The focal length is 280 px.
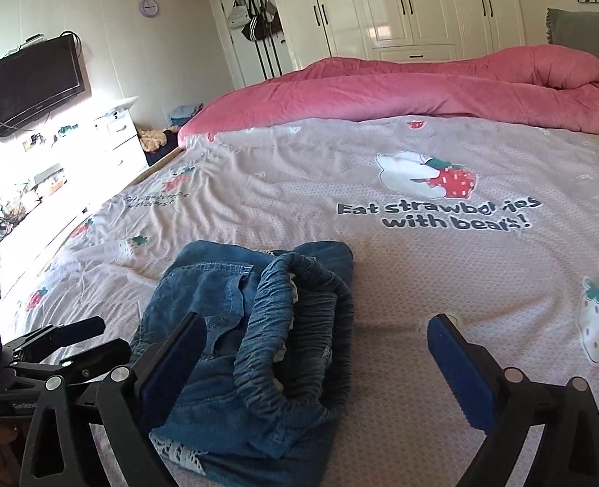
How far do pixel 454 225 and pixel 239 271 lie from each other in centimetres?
22.3

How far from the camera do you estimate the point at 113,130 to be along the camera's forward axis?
1.316 m

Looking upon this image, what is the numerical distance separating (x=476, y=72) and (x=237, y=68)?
312.3cm

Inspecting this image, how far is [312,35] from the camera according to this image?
6.785 feet

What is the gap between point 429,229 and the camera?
0.886 feet

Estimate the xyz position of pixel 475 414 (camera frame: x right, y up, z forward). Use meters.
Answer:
(0.051, -0.052, 0.058)

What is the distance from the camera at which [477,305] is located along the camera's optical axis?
182 millimetres

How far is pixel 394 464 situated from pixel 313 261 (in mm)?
137

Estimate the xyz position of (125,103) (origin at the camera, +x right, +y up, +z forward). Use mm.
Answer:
(-1121, 873, 1321)

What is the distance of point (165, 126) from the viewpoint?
2124mm

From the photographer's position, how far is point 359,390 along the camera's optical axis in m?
0.160

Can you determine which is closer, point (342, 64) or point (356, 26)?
point (342, 64)

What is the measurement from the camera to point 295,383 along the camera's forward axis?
0.120 meters

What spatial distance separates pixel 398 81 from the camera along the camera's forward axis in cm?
56.7

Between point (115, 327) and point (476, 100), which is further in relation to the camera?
point (476, 100)

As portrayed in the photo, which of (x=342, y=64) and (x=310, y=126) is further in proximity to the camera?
(x=342, y=64)

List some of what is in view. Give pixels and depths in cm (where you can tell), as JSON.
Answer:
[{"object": "rolled pink quilt", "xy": [410, 88], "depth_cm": 55.0}, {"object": "wall television", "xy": [32, 83]}, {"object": "cluttered dresser", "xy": [108, 133], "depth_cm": 129.1}]

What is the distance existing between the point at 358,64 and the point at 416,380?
5.147ft
